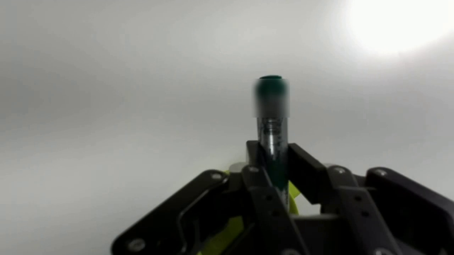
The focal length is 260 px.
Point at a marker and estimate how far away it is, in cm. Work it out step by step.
Pixel: (271, 130)
Endpoints: (258, 141), (287, 141)
Span in the image = 287 - 258 = 29 px
True span ≈ 1.7 cm
Distance from the camera = focal length · true span / span in the image = 260 · 1.7 / 29 = 15.2 cm
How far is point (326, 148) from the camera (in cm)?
34.6
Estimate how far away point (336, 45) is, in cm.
40.1
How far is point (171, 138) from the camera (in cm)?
28.4
